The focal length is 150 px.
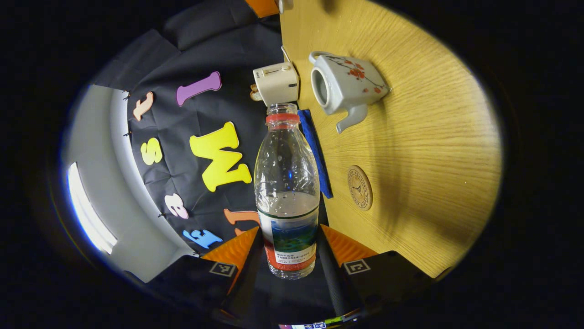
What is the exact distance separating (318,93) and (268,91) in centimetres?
35.9

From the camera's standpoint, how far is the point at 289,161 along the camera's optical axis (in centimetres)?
10.3

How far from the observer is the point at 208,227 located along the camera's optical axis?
2.649 ft

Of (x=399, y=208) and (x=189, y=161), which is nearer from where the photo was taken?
(x=399, y=208)

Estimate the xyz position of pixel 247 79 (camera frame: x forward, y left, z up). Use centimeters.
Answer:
(58.3, 22.5, 49.8)

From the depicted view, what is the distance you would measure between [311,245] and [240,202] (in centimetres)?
70.1

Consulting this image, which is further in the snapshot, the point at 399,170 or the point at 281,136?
the point at 399,170

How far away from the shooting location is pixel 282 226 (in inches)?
4.01

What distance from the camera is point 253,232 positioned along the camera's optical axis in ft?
0.396

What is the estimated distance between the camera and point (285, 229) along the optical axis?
102 millimetres

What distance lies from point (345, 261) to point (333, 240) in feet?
0.102

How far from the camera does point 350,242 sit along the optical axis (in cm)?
9.6

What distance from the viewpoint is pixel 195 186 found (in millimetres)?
730

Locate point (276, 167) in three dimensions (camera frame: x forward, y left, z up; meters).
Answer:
(0.103, 0.011, 0.000)

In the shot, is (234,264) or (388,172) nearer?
(234,264)

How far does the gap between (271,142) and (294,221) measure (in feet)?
0.227

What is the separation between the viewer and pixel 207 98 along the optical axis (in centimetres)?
58.8

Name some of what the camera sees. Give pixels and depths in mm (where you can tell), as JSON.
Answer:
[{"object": "teapot", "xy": [344, 84], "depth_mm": 103}, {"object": "water bottle", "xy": [286, 192]}, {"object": "round coaster", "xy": [359, 187]}]
